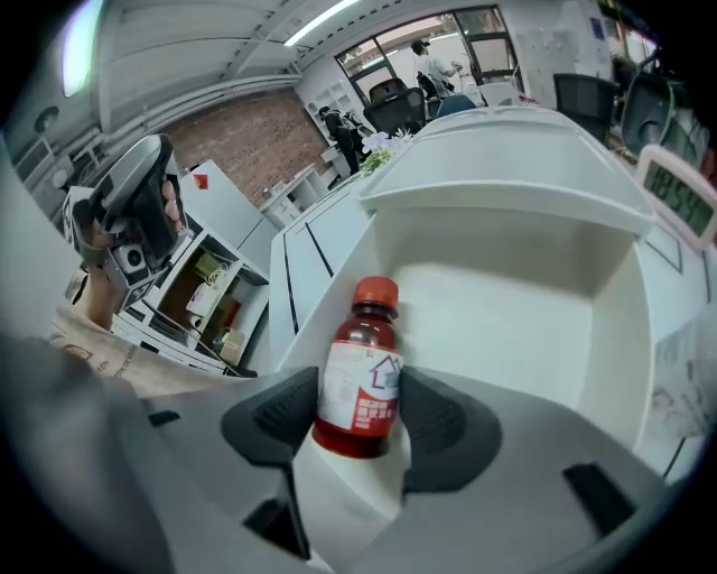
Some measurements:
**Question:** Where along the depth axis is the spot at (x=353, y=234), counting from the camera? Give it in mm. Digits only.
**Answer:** 265

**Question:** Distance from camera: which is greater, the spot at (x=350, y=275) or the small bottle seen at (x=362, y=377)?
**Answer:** spot at (x=350, y=275)

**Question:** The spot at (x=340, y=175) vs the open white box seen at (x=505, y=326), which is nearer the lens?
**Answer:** open white box seen at (x=505, y=326)

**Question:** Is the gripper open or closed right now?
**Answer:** Partly open, jaws around a bottle

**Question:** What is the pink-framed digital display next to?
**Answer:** The open white bin

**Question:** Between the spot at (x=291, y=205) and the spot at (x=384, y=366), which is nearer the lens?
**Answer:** spot at (x=384, y=366)

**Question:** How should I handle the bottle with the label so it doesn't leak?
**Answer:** Keep it upright, don't squeeze hard

